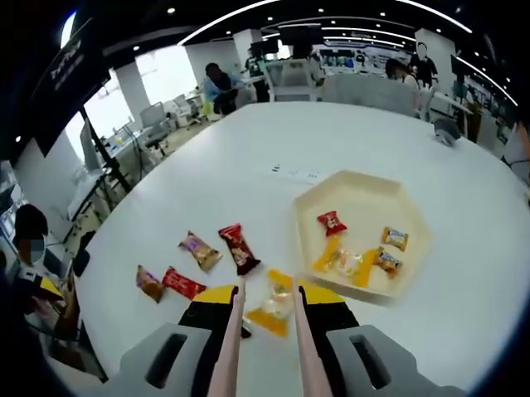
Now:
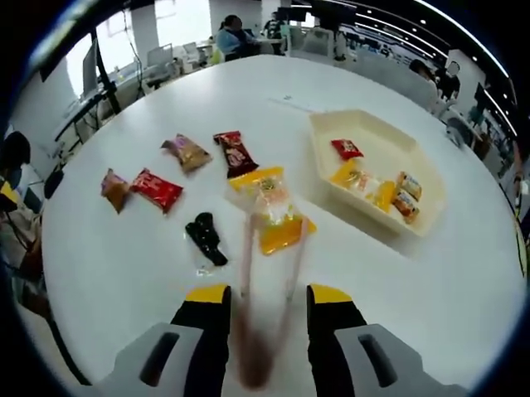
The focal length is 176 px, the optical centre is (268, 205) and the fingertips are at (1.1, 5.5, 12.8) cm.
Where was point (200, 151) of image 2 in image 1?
[211, 251]
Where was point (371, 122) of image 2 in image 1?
[355, 178]
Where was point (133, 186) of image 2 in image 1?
[165, 283]
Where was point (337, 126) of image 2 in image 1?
[322, 194]
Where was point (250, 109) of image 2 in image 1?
[245, 192]
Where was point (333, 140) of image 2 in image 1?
[319, 216]
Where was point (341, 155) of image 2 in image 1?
[326, 230]
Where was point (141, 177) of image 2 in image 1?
[169, 276]
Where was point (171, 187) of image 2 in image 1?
[196, 286]
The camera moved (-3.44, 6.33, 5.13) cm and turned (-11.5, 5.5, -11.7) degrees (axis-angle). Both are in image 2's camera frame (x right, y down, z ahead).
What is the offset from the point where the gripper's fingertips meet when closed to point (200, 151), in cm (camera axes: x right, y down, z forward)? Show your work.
In image 1: (211, 251)
Lens distortion: too large to triangulate
Depth ~ 19.1 cm
Right of the camera ~ -8.1 cm
Down from the camera ~ -6.4 cm
From the fingertips = (right, down, depth) - fingertips = (-8.1, -6.4, 19.1) - (1.1, 5.5, 12.8) = (-9.2, -11.9, 6.3) cm
If I closed now, would that point be between the fingertips? no
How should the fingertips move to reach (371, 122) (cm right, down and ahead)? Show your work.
In image 1: (355, 178)
Lens distortion: too large to triangulate
Depth ~ 22.8 cm
Right of the camera ~ 16.9 cm
Down from the camera ~ -13.6 cm
From the fingertips = (right, down, depth) - fingertips = (16.9, -13.6, 22.8) - (1.1, 5.5, 12.8) = (15.8, -19.1, 10.0) cm
If I closed now, would that point be between the fingertips? no
